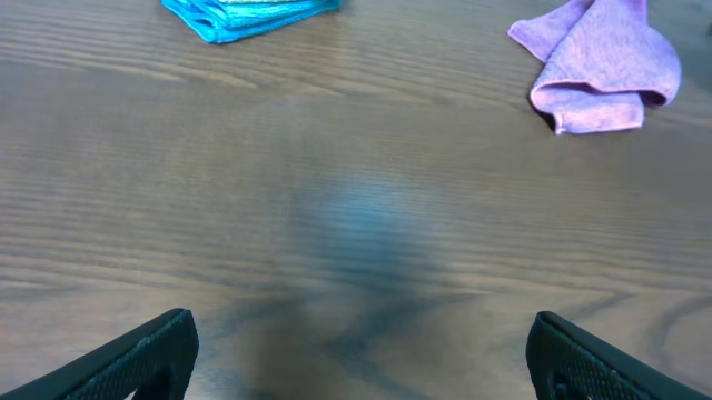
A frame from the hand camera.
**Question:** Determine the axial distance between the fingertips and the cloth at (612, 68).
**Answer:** 325 millimeters.

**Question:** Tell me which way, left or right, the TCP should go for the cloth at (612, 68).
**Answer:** Easy: right.

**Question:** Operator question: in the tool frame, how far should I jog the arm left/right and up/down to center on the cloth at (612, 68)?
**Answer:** Move the gripper 264 millimeters right and 33 millimeters up.

